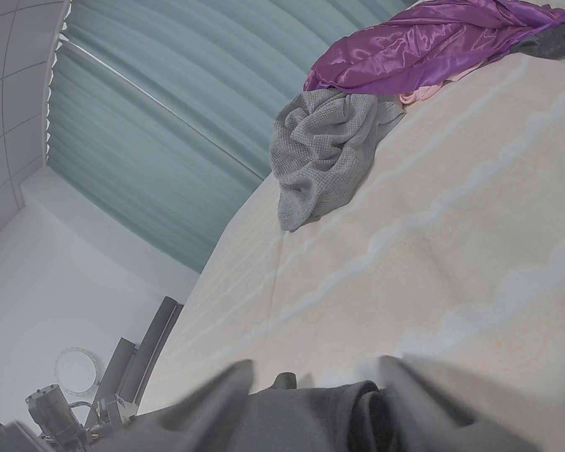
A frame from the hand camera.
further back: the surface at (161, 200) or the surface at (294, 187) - The surface at (161, 200)
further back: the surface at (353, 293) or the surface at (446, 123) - The surface at (446, 123)
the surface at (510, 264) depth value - 2.4 inches
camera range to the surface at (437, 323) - 3.0 inches
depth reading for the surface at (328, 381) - 4.2 inches
